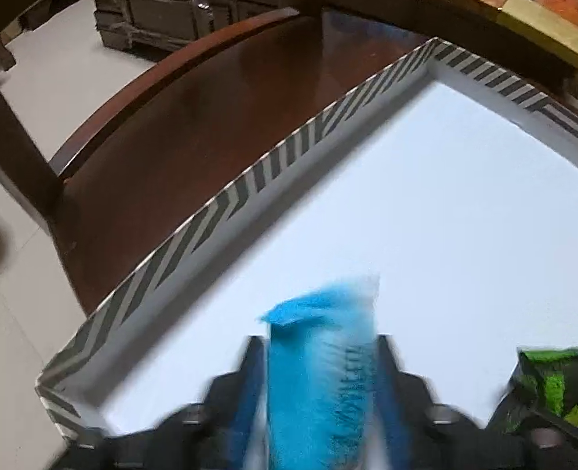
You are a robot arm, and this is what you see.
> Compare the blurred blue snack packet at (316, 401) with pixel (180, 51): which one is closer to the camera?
the blurred blue snack packet at (316, 401)
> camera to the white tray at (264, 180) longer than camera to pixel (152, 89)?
nope
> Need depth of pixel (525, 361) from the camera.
roughly 0.102 metres
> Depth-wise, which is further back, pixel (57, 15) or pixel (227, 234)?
pixel (57, 15)
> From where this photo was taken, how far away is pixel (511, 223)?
roughly 0.177 metres
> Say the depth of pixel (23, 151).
roughly 0.167 metres
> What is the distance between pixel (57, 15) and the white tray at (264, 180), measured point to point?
roughly 2.317 metres
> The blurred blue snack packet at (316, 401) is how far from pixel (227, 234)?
roughly 0.102 metres
